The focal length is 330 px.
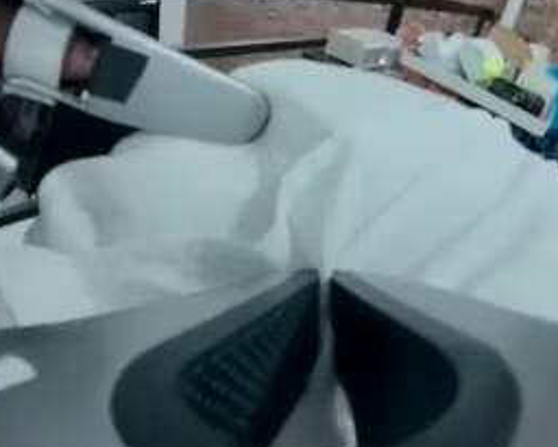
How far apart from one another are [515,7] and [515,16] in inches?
2.75

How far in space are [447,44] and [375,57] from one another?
0.271 m

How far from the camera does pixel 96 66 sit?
0.322 ft

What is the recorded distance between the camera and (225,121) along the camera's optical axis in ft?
0.418

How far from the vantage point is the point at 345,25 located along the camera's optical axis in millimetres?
3043

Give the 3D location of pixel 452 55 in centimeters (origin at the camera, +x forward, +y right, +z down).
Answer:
(62.6, 40.5, -37.3)

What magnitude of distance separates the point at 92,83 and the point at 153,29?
23.111 feet

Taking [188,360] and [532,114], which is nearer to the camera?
[188,360]

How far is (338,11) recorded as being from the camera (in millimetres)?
3019

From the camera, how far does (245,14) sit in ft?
13.754

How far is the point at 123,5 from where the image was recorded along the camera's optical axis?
484.5 cm

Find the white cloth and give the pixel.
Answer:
[495, 206]

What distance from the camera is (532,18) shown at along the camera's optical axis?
5.629 feet

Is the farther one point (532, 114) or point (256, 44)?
point (256, 44)

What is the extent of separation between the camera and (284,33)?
3.765m

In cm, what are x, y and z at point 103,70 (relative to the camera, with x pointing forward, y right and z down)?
(10.0, -6.2, -4.8)
